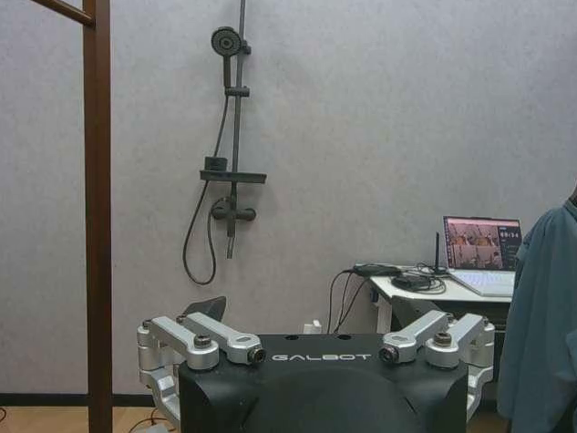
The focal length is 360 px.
[request] I need to know: is the surface at (119, 83) nearer the camera than the garment located at (545, 316) is?
[reply] No.
[request] Measure how far the surface at (202, 214) and the garment located at (545, 316) are from each other.
[reply] 1.31 m.
[request] What is the depth value of the surface at (36, 268)?
[reply] 1.64 m.
[request] distance from camera to the surface at (456, 176)?
[reply] 1.70 m.
[request] Find the depth of the surface at (558, 87).
[reply] 1.69 m.
[request] How far from the surface at (119, 83) is the surface at (122, 186)?
[reply] 0.45 m.
[request] Depth-wise, how much farther is the surface at (122, 186) than the surface at (550, 272)?
[reply] 0.75 m.
